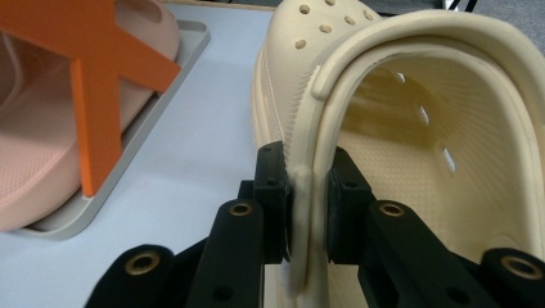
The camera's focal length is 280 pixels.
Quick sanity check: point column 437, row 40 more than 7 inches out from the camera? Write 1 for yes and 0 for no.
0
Estimate how far from the lens point column 37, row 81 is. Measure in inches. Reply in plain English.
Roughly 8.8 inches from the viewpoint.
Please compute the straight-line distance between point column 393, row 227 and point column 35, row 225. Measure in inches. Reply in plain English.
Close to 9.0 inches.
Depth reading at point column 58, row 254? Measure in inches. Reply in plain English.
It's roughly 7.1 inches from the lens.
Need the farther of point column 35, row 225 and point column 393, row 227 from the camera. Reply in plain English.
Point column 35, row 225 is more distant.
How far into the scene is point column 469, row 144, counting from the camera? Measure in inches. Reply in plain English.
Roughly 4.9 inches.
Tell me how far it is between point column 37, row 81 and point column 469, row 144. Measure in inches. Reply in plain English.
Straight line: 11.8 inches.
How far is point column 205, row 225 from where the picture was taken? Measure in inches. Reply in plain English.
I'd say 7.4 inches.
